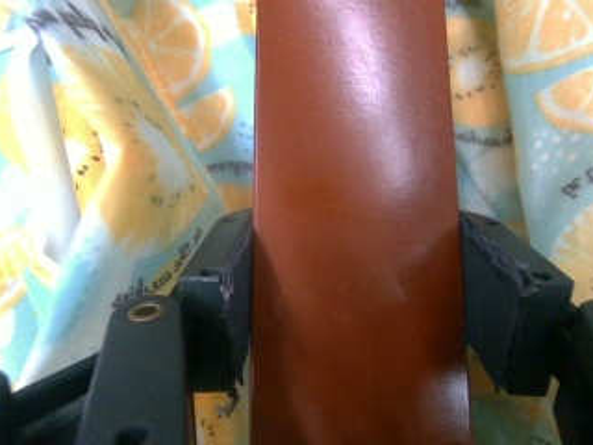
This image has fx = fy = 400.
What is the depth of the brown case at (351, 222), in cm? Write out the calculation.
Physical size ≈ 4.7 cm
Opposite edges: (254, 222), (456, 222)
Size in the image = 456 - 254 = 202 px
Distance from the camera = focal length × physical size / size in the image = 400 × 4.7 / 202 = 9.3 cm
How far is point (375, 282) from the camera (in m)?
0.090
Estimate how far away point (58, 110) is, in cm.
12.9
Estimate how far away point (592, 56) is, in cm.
9.9
